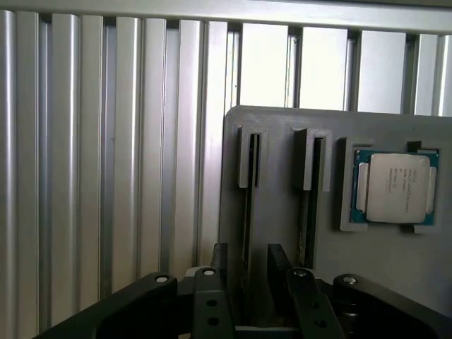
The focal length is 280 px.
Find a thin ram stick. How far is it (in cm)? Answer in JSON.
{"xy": [248, 219], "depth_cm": 17.5}
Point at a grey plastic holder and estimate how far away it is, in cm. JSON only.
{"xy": [278, 212], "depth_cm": 18.0}
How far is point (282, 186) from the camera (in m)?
0.179
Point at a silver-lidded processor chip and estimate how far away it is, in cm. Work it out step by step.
Location: (396, 184)
Edges: (395, 222), (401, 154)
Size in pixels = √((401 - 395)² + (222 - 154)²) = 68 px
Real size ≈ 4.2 cm
Depth = focal length · real size / size in pixels = 280 · 4.2 / 68 = 17.3 cm
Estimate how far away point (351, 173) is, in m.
0.170
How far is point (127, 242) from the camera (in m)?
0.183
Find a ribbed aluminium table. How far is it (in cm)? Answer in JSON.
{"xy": [85, 177], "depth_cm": 18.1}
